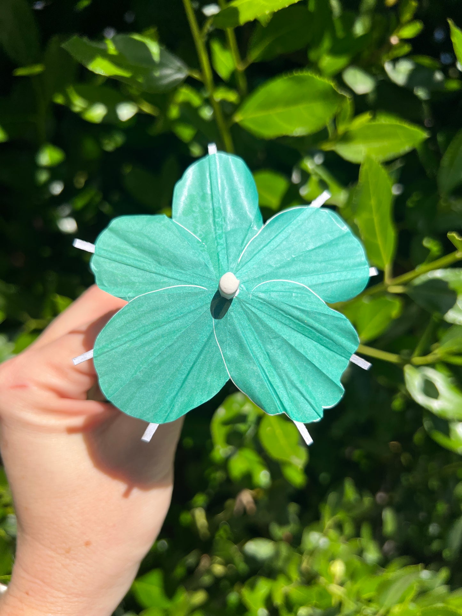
grip width for the turquoise paper umbrella @ (226, 300): 4 inches.
